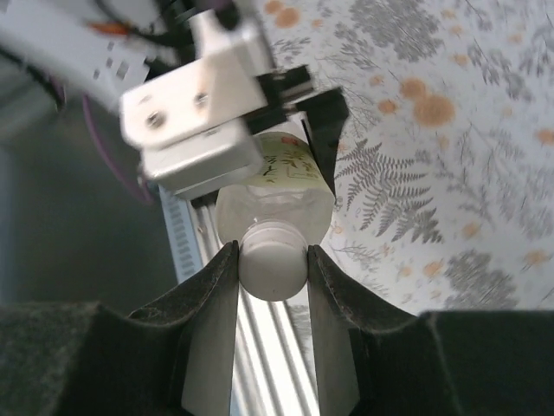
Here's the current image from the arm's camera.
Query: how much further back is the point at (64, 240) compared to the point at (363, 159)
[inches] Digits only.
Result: 4.8
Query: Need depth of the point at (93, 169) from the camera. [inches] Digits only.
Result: 22.8
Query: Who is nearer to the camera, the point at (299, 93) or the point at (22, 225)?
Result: point at (299, 93)
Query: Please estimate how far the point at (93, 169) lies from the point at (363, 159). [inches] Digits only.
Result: 17.7
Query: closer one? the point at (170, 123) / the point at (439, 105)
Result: point at (170, 123)
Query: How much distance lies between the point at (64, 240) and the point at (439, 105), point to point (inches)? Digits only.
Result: 23.3
